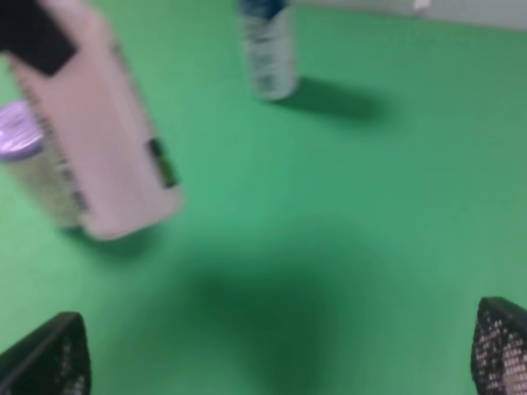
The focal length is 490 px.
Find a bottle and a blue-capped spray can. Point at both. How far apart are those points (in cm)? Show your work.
Bottle: pixel (100, 140), depth ≈ 24.2 cm
Blue-capped spray can: pixel (268, 45), depth ≈ 45.4 cm
Difference across the image ≈ 14.1 cm
Depth difference = 45.4 - 24.2 = 21.2 cm
Total distance = sqrt(difference across the image^2 + depth difference^2) = sqrt(14.1^2 + 21.2^2) = 25.5 cm
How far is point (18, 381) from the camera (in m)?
0.083
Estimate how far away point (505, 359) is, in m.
0.108
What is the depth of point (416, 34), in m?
0.572
